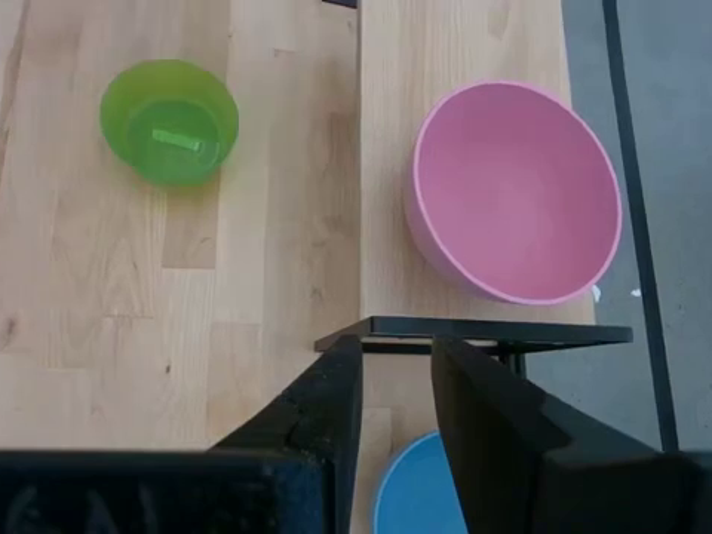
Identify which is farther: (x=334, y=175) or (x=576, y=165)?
(x=334, y=175)

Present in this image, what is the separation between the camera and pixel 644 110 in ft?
6.093

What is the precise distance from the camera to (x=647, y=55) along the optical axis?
1940 millimetres

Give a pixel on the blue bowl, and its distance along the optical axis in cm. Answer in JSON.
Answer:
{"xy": [419, 482], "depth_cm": 44.5}

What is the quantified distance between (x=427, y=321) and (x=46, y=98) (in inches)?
16.00

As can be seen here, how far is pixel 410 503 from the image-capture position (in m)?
0.439

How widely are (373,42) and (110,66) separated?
0.267 metres

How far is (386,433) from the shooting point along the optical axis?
46.5cm

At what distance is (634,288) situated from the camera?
5.364 feet

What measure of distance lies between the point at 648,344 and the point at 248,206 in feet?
5.201

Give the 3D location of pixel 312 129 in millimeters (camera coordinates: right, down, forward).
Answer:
(-47, -146, 515)

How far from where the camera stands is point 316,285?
478mm

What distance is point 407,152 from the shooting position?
1.216 ft

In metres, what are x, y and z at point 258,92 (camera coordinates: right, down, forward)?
(-0.103, -0.183, 0.505)

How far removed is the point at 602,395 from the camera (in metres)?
1.507

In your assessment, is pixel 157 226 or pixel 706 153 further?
pixel 706 153

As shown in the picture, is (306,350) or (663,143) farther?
(663,143)

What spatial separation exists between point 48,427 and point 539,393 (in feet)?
1.416
